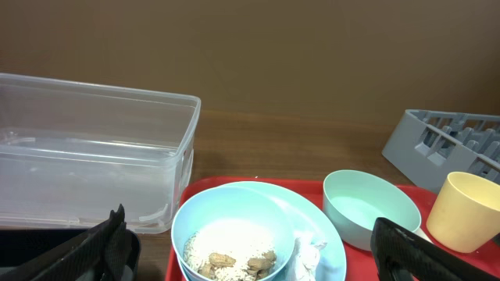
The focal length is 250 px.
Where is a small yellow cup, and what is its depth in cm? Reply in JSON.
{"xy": [464, 217], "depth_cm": 29.7}
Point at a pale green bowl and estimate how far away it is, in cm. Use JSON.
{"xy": [362, 198], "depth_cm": 37.5}
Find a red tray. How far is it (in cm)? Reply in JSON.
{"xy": [483, 258], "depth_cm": 32.1}
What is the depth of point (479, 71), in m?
0.639
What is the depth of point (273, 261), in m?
0.256
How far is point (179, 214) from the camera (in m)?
0.260
